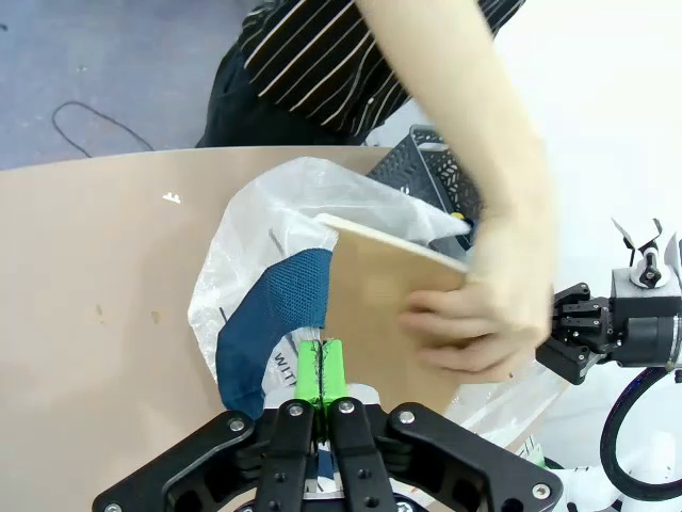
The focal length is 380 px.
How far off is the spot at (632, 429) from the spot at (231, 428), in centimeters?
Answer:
around 155 cm
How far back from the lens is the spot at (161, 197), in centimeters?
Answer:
around 40 cm
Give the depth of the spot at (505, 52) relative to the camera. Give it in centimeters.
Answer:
around 126 cm
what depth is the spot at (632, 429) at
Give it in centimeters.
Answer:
around 107 cm
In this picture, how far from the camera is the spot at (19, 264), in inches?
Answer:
around 11 in
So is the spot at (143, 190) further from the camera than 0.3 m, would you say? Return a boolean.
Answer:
true
